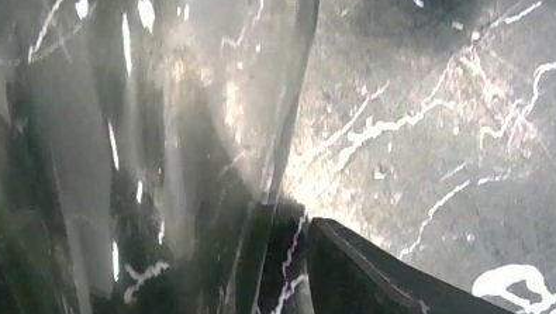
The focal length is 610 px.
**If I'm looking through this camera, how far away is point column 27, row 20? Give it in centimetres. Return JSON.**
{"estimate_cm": 11.3}

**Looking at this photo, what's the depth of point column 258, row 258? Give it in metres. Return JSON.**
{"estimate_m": 0.155}

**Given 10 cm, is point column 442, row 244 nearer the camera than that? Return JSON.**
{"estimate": false}

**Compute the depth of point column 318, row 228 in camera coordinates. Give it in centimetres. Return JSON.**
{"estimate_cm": 13.9}

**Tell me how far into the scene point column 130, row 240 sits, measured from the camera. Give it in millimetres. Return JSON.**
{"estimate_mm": 115}

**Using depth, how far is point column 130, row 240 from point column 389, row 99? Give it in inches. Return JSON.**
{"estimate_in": 3.2}

